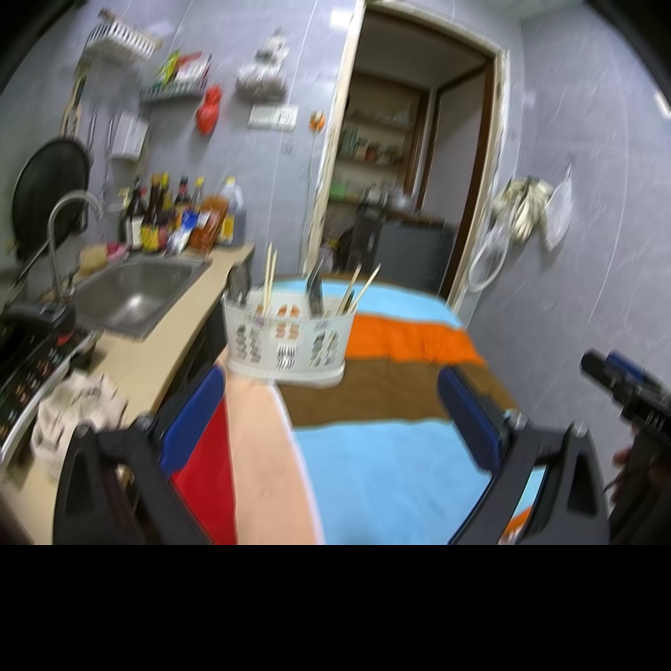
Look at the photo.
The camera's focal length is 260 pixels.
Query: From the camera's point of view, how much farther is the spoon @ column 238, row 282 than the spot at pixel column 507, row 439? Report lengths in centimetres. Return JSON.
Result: {"result_cm": 28.0}
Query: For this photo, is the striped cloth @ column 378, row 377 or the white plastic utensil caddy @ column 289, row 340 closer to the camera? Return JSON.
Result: {"result": "white plastic utensil caddy"}
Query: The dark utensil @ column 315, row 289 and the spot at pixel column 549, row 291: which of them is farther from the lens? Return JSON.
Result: {"result": "spot at pixel column 549, row 291"}
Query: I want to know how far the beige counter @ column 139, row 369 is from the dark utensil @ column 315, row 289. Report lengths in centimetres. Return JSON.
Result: {"result_cm": 31.2}
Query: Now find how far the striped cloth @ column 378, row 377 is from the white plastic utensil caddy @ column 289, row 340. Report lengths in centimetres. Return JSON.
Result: {"result_cm": 17.3}
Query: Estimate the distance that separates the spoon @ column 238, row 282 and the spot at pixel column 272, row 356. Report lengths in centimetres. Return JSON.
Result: {"result_cm": 11.2}
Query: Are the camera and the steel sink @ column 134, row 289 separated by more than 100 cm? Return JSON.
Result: {"result": false}
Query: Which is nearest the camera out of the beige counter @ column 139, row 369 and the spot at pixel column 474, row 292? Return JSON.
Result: {"result": "beige counter @ column 139, row 369"}
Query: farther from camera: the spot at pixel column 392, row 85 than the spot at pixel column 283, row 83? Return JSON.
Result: {"result": true}
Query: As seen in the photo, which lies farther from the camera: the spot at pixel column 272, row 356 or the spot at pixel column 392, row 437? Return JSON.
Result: {"result": "spot at pixel column 272, row 356"}
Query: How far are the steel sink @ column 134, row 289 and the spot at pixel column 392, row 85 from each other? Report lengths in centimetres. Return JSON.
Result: {"result_cm": 232.5}
